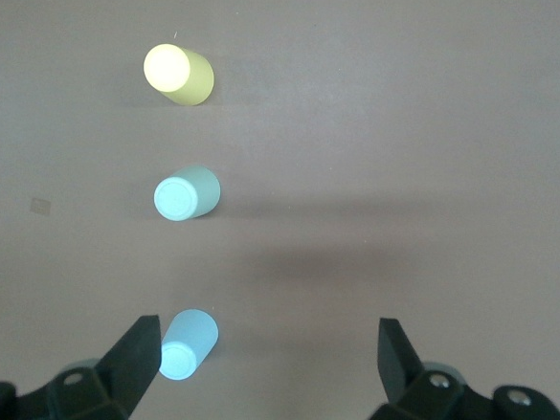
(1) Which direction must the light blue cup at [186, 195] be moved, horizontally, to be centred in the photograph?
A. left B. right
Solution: B
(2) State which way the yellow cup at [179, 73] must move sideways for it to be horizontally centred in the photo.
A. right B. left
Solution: A
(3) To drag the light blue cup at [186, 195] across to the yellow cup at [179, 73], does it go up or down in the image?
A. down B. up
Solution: B
